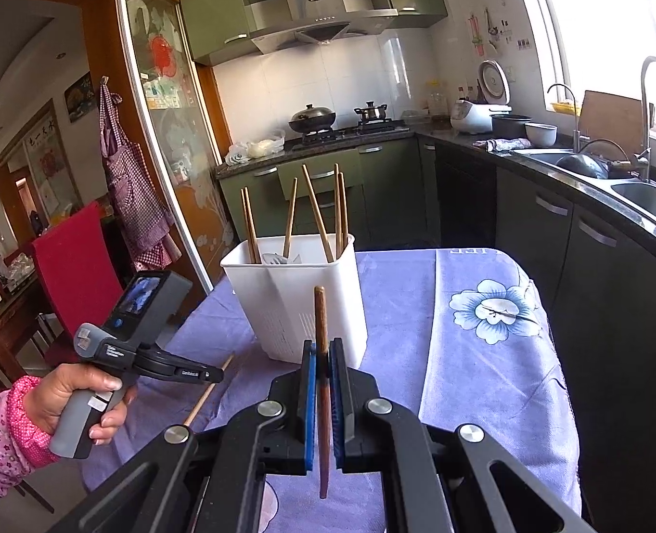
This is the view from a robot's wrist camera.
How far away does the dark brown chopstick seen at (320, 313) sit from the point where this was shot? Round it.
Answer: It's about 14 centimetres away.
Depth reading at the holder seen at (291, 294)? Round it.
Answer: 30 centimetres or so.
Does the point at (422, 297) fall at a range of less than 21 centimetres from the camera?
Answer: No.
